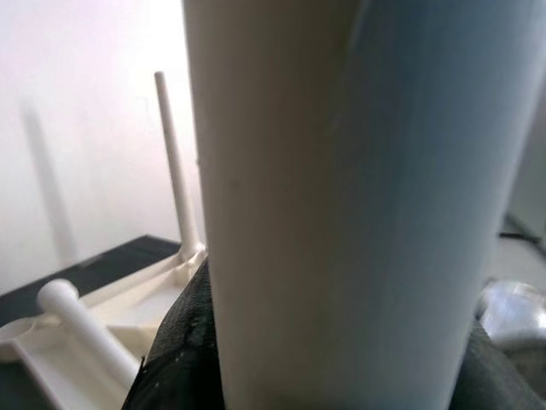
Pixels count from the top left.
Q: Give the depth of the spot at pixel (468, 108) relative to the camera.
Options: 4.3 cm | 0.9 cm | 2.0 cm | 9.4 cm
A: 4.3 cm
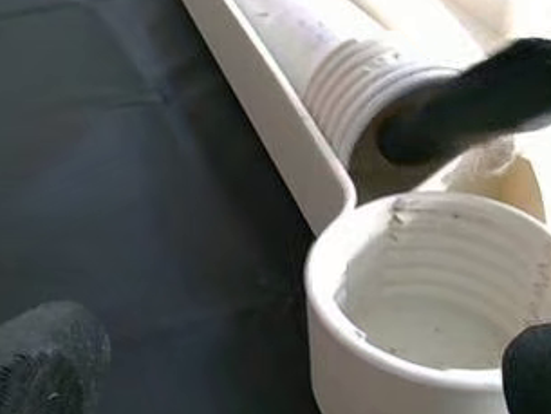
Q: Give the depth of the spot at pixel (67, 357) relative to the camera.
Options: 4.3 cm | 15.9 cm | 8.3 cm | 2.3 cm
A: 8.3 cm
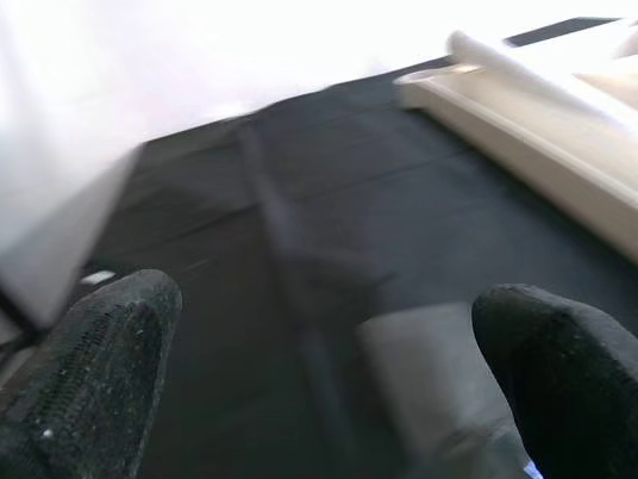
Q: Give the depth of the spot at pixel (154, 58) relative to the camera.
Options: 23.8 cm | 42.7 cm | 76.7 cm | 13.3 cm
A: 76.7 cm
